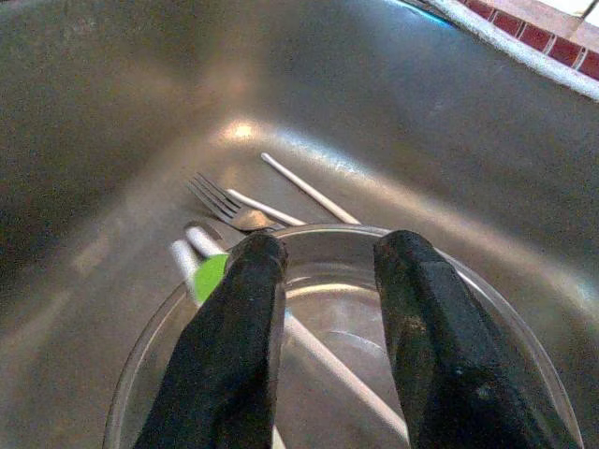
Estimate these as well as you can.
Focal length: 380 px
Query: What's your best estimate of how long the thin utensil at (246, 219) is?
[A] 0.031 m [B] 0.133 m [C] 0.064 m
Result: C
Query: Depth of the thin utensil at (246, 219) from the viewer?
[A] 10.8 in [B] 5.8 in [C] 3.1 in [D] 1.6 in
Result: A
